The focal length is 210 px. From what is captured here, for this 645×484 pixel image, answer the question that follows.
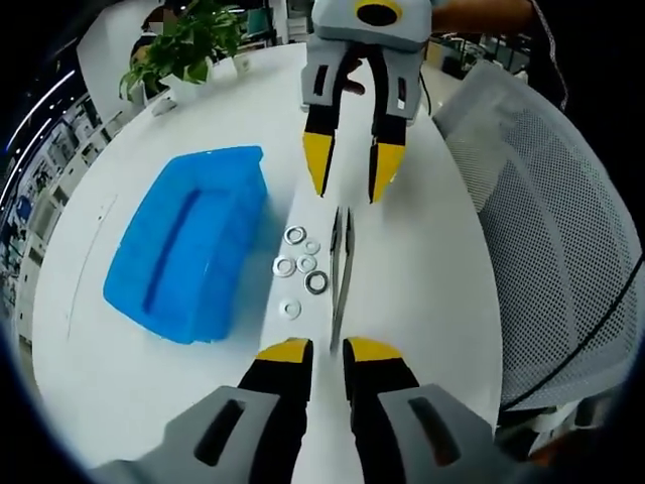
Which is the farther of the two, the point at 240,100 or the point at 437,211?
the point at 240,100

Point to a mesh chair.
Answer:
(544, 202)

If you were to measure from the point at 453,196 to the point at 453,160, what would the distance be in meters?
0.073

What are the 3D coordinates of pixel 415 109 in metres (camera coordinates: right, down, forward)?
(0.064, -0.096, 0.122)

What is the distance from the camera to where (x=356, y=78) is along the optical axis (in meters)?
0.414

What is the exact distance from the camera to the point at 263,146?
0.256 m

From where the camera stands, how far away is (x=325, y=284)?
0.159 metres

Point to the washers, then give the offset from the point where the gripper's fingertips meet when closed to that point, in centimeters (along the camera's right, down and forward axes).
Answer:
(300,264), offset (-2.4, -4.2, 5.2)

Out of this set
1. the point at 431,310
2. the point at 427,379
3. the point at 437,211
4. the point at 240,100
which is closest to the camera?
the point at 427,379

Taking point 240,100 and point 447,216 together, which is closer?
point 447,216

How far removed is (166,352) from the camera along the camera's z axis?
5.05 inches

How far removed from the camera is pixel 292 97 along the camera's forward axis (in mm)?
347

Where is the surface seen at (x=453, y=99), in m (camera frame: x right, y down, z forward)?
(0.212, -0.243, 0.251)

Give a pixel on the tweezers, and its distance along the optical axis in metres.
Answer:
[347, 270], 0.165 metres

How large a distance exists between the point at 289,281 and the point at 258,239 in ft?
0.167

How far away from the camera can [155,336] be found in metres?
0.134

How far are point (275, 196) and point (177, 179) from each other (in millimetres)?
120

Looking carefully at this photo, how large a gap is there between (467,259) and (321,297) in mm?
133

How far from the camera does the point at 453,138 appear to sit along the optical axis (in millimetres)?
288

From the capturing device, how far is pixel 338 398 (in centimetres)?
11.6
